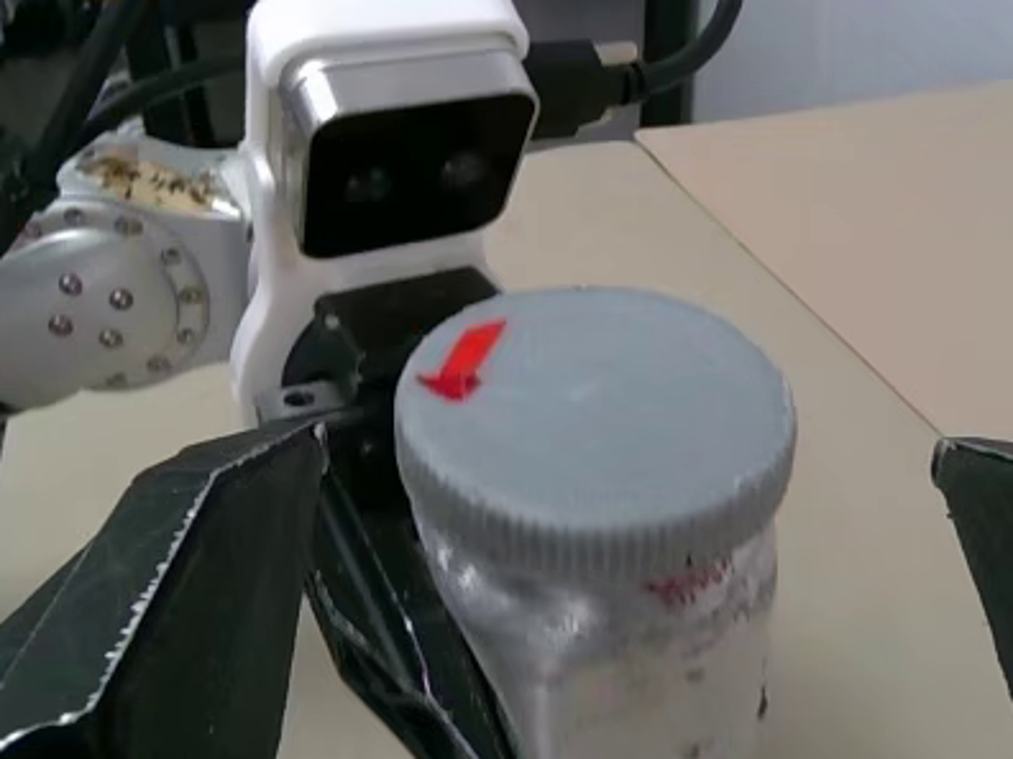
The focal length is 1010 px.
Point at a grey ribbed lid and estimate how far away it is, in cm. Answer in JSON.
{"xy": [622, 440], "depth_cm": 11.0}
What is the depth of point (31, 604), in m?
0.065
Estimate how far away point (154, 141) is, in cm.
24.8
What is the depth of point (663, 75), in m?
0.207
